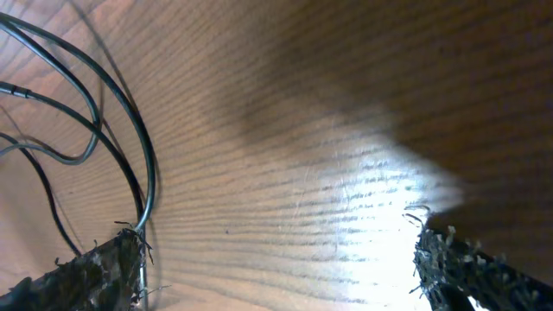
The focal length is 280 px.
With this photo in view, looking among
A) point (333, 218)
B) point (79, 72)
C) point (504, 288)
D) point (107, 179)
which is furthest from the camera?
point (107, 179)

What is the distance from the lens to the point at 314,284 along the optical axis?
127mm

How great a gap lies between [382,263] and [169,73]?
12.9cm

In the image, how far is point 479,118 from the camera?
77 mm

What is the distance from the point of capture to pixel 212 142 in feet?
0.450

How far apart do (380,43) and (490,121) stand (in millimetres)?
38

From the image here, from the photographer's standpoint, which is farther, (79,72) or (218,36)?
(79,72)

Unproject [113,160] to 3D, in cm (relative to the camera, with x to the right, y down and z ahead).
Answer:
(-11.3, 0.4, 19.6)

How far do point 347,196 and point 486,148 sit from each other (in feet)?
0.150

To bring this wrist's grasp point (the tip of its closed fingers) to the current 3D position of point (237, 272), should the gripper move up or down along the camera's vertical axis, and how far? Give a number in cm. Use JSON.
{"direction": "down", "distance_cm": 3.1}

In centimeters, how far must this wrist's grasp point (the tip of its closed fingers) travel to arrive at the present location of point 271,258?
4.6

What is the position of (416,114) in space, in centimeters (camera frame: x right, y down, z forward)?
(4.4, -1.2, 8.6)

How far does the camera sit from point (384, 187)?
0.097 metres

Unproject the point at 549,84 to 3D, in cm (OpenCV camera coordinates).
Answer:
(6.7, -1.7, 6.8)

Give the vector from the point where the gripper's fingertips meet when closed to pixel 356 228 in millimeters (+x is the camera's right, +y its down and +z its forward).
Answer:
(32, -6, 13)

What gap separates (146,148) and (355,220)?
0.408ft

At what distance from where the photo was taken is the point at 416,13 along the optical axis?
0.258ft

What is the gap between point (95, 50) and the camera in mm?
170

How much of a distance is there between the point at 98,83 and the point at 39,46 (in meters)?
0.049

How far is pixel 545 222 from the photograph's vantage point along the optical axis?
7.6 cm

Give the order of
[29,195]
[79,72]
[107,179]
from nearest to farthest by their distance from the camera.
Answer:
[79,72] < [107,179] < [29,195]

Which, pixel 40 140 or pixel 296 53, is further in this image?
pixel 40 140

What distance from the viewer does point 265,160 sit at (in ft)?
0.401

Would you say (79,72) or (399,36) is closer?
(399,36)

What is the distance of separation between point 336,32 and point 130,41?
116 millimetres

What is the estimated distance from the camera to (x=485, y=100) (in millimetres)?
75

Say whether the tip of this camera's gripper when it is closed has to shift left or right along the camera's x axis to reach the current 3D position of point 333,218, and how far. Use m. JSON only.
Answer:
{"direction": "right", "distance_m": 0.024}
